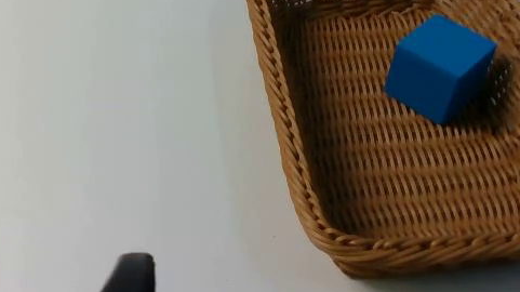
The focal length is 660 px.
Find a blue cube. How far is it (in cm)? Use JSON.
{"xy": [441, 60], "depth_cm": 47.3}
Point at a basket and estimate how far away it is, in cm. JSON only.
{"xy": [398, 194], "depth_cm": 46.5}
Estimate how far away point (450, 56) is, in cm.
47.5
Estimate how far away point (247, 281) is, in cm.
43.6
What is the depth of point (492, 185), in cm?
46.7
